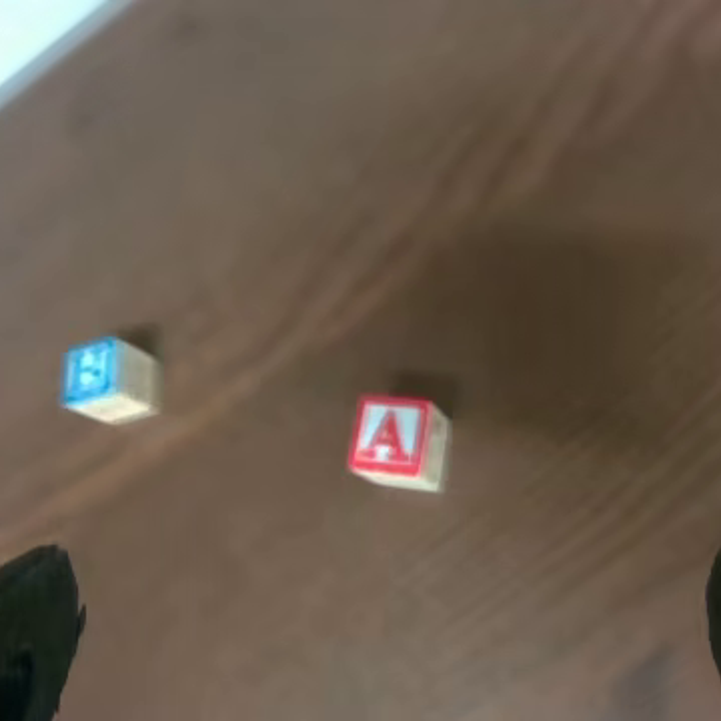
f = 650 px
how far is the block at column 403, row 427 in front of gripper along the direction its pointing
Tell me briefly.
Something like 0.142 m.
How far do I need to slide sideways to line up with the block at column 403, row 427? Answer in a sentence.
I'd say 0.007 m right.
